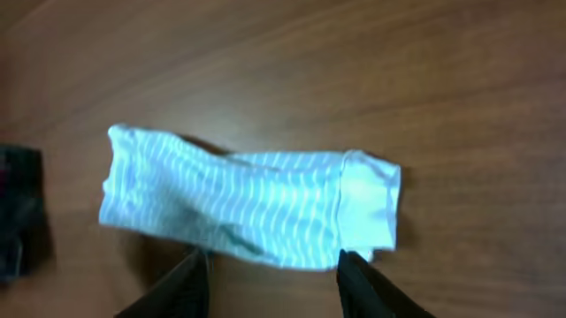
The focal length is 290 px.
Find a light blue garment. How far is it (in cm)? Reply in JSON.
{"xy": [271, 208], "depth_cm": 24.7}
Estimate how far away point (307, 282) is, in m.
0.229
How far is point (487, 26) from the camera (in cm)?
19.0
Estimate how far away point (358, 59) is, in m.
0.229
